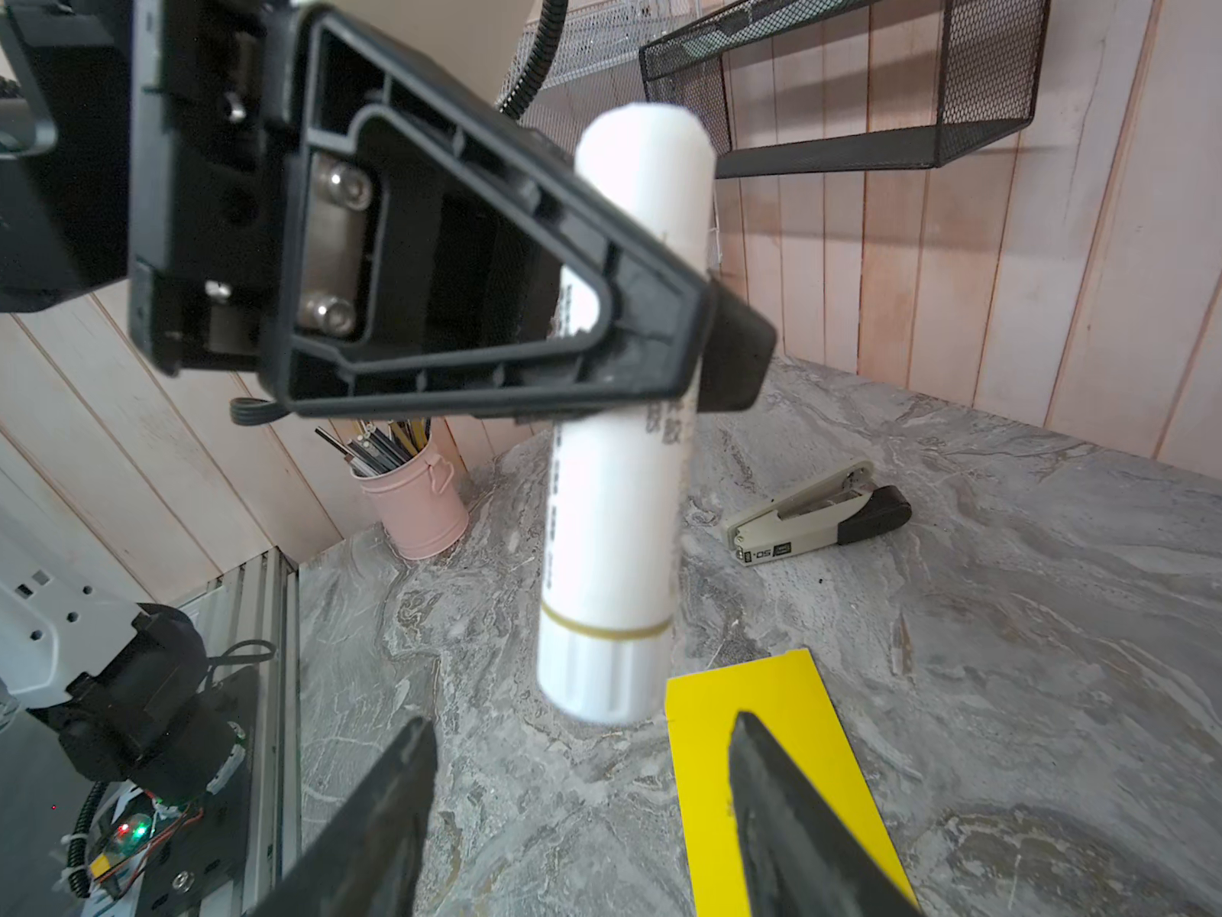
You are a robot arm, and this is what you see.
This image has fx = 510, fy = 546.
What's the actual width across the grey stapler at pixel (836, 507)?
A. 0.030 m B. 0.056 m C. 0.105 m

B

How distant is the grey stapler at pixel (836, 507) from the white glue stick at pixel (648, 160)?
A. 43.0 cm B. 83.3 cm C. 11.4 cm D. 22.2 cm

A

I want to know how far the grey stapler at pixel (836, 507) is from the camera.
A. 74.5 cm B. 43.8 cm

B

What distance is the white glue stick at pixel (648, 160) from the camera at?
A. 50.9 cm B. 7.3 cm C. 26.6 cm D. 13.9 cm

B

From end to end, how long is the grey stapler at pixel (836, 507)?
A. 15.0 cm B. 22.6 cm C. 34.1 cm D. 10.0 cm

A

